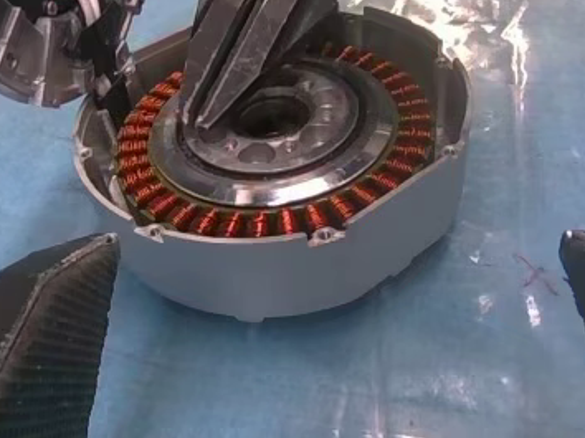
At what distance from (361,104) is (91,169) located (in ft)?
0.212

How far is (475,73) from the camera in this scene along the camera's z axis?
0.203 meters

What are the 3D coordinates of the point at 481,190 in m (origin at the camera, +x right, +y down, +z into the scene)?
(0.048, -0.007, 0.165)

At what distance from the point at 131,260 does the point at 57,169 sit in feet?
0.198

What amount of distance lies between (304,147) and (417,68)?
44 mm

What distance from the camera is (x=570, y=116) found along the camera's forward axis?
184 mm

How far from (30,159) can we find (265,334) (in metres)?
0.095

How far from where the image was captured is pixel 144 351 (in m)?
0.138

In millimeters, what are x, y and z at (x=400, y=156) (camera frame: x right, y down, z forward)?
(24, -14, 144)

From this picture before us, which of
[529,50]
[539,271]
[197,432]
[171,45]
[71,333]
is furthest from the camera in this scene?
[529,50]

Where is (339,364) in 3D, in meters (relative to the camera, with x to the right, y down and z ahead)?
(0.010, 0.030, 0.134)

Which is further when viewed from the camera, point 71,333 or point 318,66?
point 318,66

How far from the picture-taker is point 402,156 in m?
0.144

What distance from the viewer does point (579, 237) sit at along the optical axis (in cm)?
10.2

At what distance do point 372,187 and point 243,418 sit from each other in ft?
0.176

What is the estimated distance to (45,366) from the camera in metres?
0.073

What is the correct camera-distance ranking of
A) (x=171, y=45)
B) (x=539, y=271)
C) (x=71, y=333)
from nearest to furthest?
(x=71, y=333) → (x=539, y=271) → (x=171, y=45)

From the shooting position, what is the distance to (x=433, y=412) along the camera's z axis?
12.5cm

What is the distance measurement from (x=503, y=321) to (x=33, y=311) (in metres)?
0.099

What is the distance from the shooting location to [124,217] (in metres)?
0.127

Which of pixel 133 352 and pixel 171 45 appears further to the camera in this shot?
pixel 171 45

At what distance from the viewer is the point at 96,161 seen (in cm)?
14.6
